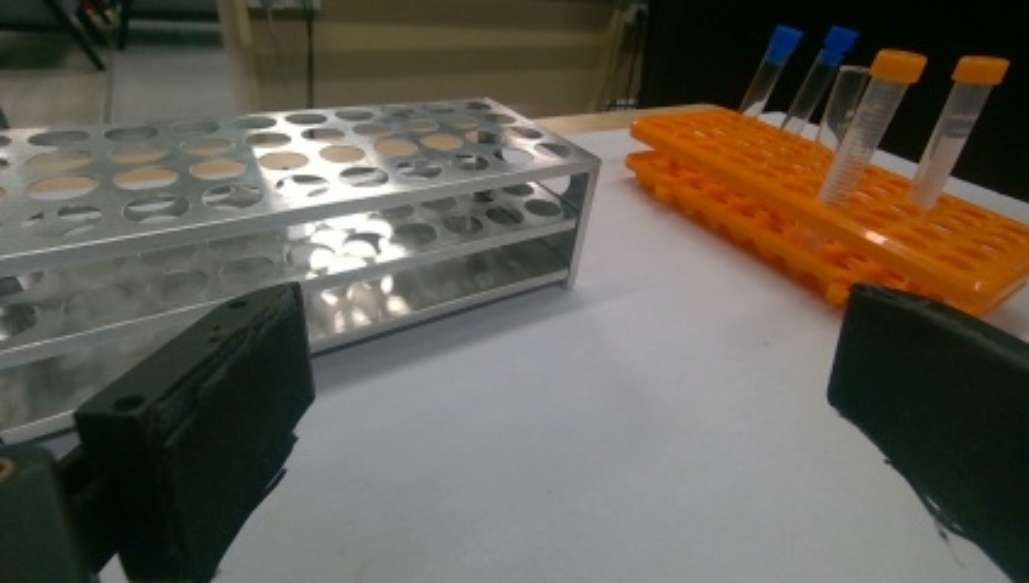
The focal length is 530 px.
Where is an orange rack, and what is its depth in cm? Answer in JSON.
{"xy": [734, 171], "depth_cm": 33.7}
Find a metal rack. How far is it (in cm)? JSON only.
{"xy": [353, 176], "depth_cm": 20.4}
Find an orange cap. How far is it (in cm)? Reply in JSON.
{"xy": [899, 66], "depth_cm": 25.2}
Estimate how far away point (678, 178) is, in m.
0.383
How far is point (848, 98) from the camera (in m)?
0.306
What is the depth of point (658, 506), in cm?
18.5
